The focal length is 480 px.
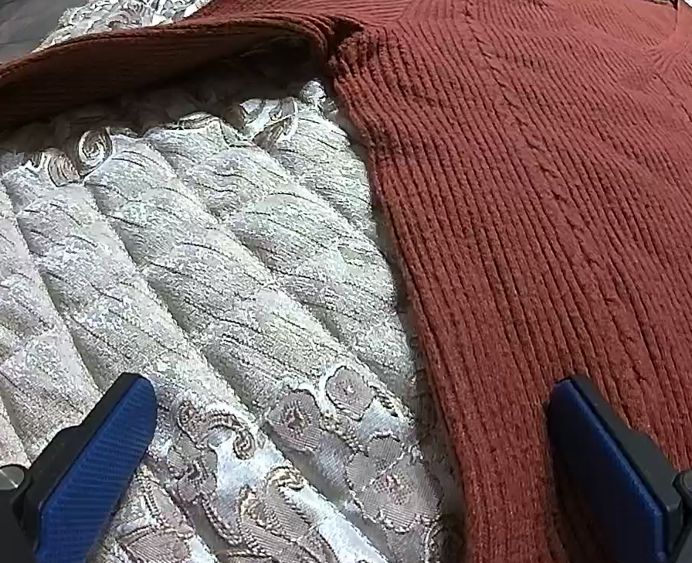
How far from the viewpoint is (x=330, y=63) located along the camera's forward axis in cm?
18.4

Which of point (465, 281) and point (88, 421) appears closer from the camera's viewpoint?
point (88, 421)

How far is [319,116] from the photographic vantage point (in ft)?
0.586

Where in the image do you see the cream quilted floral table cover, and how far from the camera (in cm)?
[171,263], 13.9 cm

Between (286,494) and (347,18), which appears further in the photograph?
(347,18)

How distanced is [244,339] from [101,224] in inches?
2.73

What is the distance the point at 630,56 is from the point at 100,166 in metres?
0.276

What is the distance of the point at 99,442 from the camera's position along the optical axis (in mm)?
85

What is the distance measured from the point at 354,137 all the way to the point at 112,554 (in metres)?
0.156

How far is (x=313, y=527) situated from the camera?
3.92 inches

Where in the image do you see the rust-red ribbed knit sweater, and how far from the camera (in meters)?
(587, 172), 0.154 meters

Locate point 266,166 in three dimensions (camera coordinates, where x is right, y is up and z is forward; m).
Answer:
(-0.028, 0.040, 0.163)

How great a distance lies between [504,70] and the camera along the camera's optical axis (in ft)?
0.616

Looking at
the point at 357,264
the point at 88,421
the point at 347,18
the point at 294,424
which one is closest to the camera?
the point at 88,421

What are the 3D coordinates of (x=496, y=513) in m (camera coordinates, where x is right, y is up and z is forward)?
(0.033, -0.052, 0.094)

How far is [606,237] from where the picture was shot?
137 mm

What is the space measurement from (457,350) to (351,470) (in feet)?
0.130

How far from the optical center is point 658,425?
0.102 meters

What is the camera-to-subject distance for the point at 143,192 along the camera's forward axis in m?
0.156
